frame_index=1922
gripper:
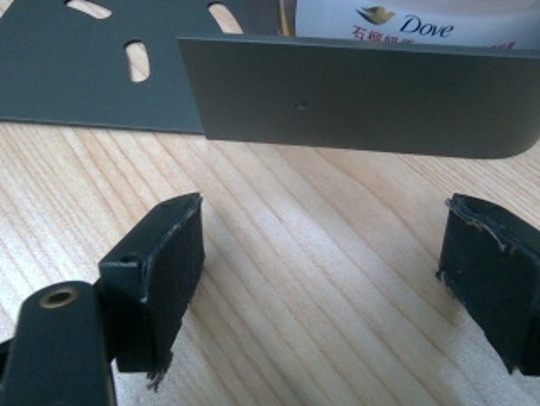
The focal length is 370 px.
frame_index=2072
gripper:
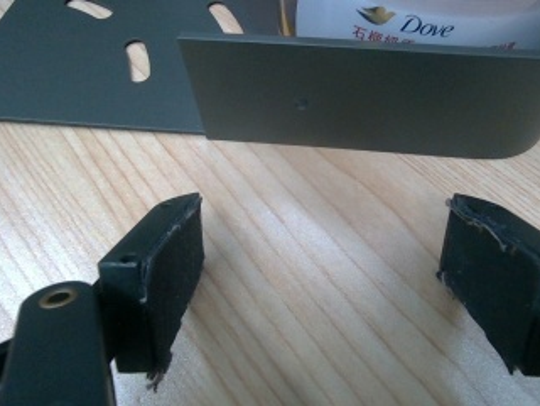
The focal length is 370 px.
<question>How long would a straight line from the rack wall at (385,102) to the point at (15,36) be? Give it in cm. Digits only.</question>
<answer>15.3</answer>
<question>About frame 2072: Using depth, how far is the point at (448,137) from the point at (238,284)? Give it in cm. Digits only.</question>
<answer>7.9</answer>
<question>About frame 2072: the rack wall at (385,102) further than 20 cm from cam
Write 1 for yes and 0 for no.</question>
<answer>0</answer>
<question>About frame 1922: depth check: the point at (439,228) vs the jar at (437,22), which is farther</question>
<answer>point at (439,228)</answer>
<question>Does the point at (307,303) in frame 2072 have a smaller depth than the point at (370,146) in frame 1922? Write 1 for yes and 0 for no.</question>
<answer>1</answer>
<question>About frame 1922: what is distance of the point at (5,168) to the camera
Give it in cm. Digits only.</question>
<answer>12.5</answer>
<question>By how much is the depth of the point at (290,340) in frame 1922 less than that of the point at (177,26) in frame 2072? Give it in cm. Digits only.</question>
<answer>5.9</answer>
